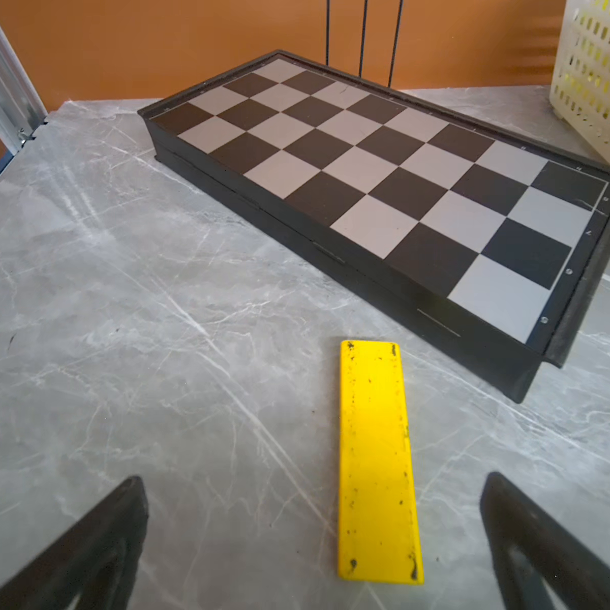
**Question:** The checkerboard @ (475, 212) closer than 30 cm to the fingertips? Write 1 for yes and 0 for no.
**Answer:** 1

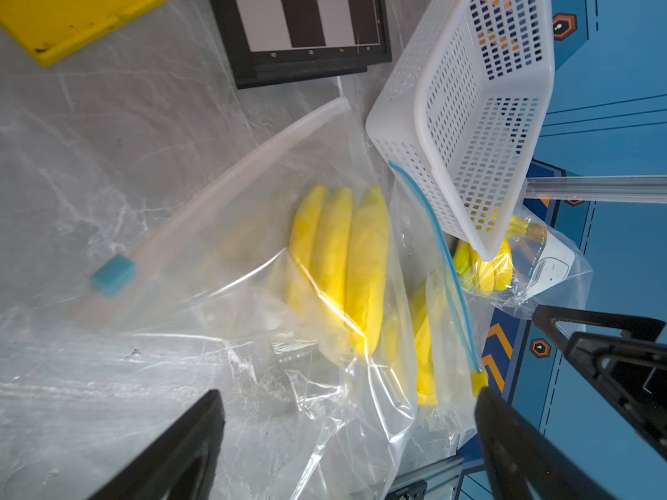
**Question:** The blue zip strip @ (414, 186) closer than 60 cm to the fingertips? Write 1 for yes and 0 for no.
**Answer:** 1

